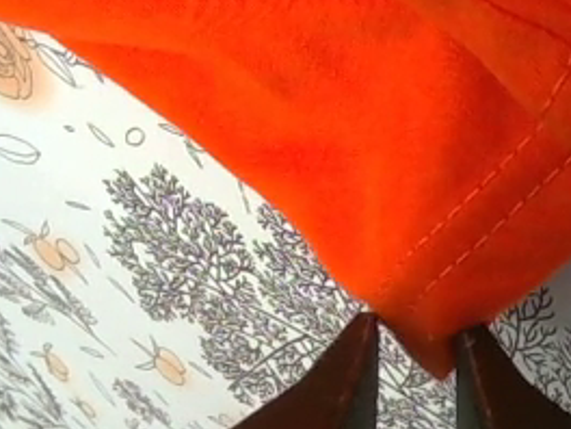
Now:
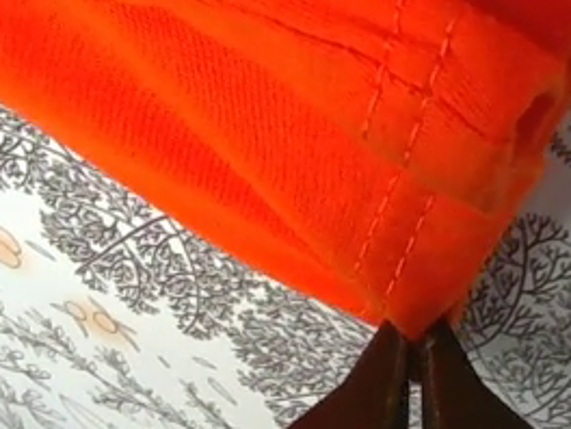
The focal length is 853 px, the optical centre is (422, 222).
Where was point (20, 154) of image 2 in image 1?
[185, 291]
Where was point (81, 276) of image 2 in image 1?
[232, 391]
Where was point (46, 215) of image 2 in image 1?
[205, 340]
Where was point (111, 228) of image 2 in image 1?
[256, 350]
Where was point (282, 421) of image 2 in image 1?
out of view
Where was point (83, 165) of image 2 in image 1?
[234, 296]
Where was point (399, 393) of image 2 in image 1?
on the gripper
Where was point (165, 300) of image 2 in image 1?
hidden
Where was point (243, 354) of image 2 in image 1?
out of view
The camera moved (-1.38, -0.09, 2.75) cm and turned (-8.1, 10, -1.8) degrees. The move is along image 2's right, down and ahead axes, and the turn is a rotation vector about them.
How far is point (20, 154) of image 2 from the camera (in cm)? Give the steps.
In image 1: (185, 291)
Lens distortion: small
Without the rotation = (185, 291) rotated by (8.1, -10, 1.8) degrees = (14, 160)
Parallax in x = 14 - 20 = -6 px, too small to triangulate
Estimated depth ~ 17.3 cm
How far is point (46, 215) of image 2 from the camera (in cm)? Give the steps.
In image 1: (205, 340)
Lens distortion: small
Without the rotation = (205, 340) rotated by (8.1, -10, 1.8) degrees = (38, 212)
Parallax in x = 38 - 46 = -8 px, too small to triangulate
Estimated depth ~ 18.3 cm
